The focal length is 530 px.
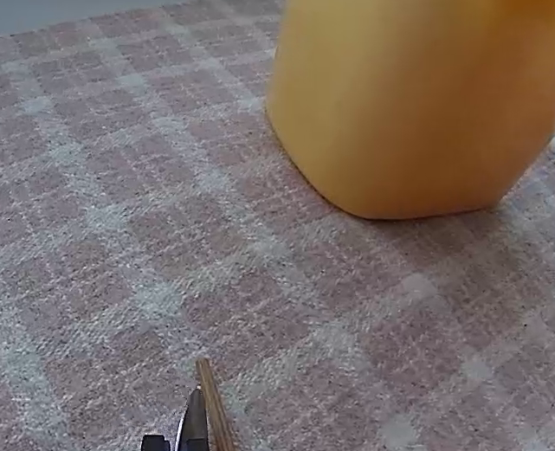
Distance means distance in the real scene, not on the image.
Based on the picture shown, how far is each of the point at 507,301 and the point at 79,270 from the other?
17.6 cm

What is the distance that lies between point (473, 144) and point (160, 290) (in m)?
0.129

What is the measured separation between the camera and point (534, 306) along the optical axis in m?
0.222

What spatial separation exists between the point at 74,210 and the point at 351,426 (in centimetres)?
12.2

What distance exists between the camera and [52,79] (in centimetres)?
23.5

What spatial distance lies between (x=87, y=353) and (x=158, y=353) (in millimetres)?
22

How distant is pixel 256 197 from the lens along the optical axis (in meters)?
0.214

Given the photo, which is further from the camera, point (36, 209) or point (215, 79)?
point (215, 79)

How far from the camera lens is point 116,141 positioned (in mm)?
215

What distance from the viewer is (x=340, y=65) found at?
7.33 inches

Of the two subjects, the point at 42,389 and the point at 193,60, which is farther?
the point at 193,60

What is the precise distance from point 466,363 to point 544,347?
49 millimetres

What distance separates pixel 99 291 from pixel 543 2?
171 mm

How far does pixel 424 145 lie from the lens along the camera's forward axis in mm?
190

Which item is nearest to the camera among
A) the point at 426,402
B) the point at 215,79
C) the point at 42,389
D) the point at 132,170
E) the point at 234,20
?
the point at 42,389

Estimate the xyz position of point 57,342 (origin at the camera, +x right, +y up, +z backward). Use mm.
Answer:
(-66, -34, -148)

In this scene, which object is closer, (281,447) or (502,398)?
(281,447)

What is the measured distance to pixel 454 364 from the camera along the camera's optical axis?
7.35 inches

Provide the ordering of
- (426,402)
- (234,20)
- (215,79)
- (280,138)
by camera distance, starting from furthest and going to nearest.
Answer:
(234,20) > (215,79) > (280,138) > (426,402)

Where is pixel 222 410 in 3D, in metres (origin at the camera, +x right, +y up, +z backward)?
(-0.015, -0.054, -0.149)

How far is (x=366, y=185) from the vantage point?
0.683 ft

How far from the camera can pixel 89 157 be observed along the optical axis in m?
0.204

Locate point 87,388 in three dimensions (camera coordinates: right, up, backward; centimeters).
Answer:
(-5.4, -4.6, -14.2)
